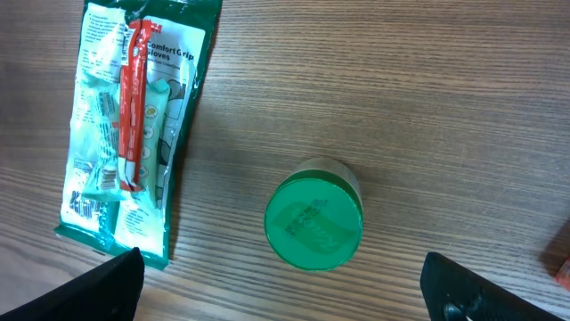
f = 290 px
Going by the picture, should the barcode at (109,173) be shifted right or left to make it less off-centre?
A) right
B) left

A

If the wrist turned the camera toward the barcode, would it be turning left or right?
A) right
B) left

B

